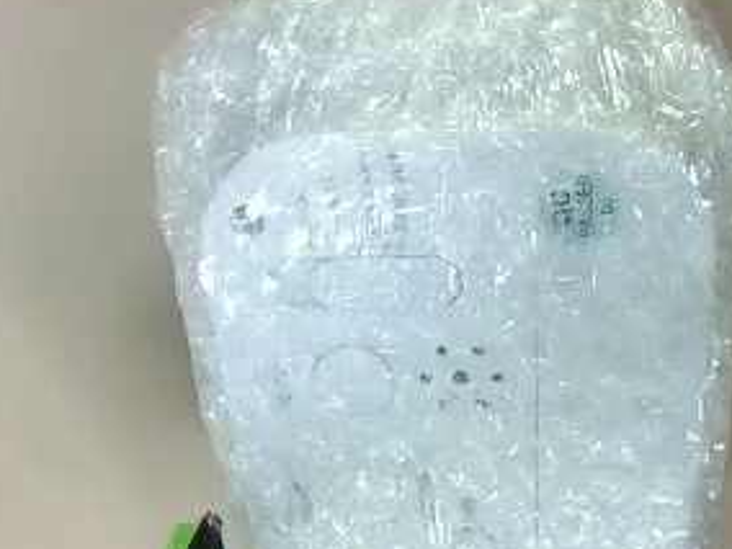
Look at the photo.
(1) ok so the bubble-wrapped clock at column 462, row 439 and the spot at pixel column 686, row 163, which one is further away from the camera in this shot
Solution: bubble-wrapped clock at column 462, row 439
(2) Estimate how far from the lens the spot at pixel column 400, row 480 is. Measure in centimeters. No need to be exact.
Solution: 13
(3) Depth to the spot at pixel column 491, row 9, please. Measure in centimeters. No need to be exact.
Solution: 11
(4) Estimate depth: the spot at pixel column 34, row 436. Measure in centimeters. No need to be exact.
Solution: 21
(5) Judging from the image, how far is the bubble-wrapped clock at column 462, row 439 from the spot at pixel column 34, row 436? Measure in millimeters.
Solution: 126
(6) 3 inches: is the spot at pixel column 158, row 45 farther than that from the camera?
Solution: Yes
